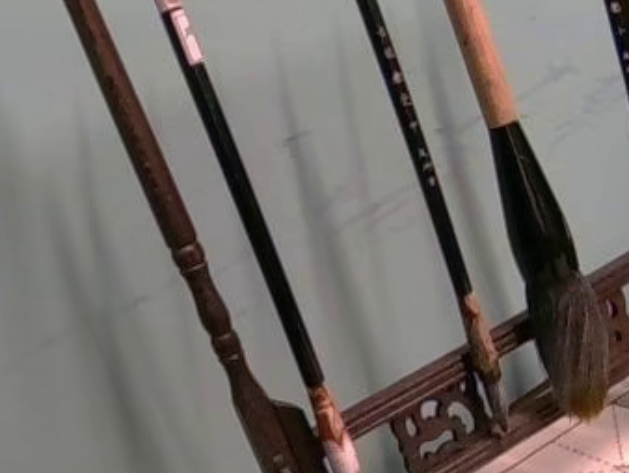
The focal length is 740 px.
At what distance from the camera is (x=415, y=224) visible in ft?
1.459

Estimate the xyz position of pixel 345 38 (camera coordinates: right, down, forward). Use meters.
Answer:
(0.015, -0.106, 0.407)

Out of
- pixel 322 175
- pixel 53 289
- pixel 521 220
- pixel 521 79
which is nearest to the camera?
pixel 521 220

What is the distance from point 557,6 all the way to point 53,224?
328mm

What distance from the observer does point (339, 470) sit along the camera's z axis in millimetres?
292

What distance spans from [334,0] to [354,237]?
12.8cm

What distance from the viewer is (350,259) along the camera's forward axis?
1.397 ft

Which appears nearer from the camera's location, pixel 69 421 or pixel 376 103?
pixel 69 421

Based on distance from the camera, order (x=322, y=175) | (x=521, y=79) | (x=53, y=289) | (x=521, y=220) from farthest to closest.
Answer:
(x=521, y=79) → (x=322, y=175) → (x=53, y=289) → (x=521, y=220)

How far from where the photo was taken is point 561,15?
47.9cm

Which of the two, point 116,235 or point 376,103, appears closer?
point 116,235

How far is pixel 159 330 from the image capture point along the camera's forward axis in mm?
397

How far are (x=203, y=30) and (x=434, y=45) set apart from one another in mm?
135

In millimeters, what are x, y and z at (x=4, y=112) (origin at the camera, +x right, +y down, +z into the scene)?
(-155, -63, 354)

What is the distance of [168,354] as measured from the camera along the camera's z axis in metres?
0.401

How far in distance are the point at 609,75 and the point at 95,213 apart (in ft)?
1.123

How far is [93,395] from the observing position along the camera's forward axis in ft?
1.254

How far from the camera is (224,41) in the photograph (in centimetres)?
37.9

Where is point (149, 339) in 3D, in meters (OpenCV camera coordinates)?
(-0.091, 0.057, 0.395)

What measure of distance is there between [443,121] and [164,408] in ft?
0.748

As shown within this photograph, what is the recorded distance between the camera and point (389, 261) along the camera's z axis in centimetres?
43.7

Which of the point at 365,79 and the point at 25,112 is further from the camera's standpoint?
the point at 365,79

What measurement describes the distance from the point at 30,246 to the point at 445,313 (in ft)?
0.807
